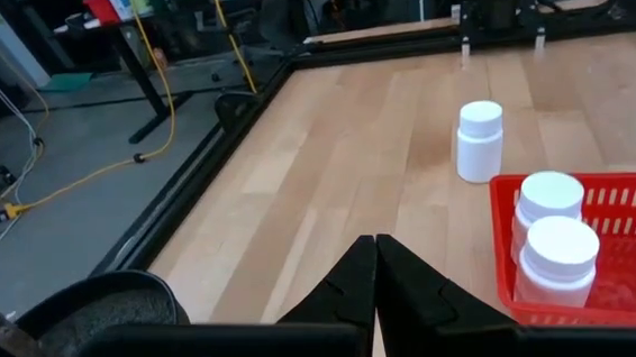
distance from the dark pot seen at (108,284) to the white pill bottle seen at (480,134)? (Unit: cm)
Answer: 29.6cm.
Length of the white pill bottle seen at (480,134)? (Unit: cm)
Answer: 7.4cm.
I need to know which is nearer the camera, the white pill bottle seen at (480,134) or the dark pot.
Answer: The dark pot.
For a two-finger grasp, how wide is the white pill bottle seen at (480,134)? (Unit: cm)
Answer: 3.7cm.
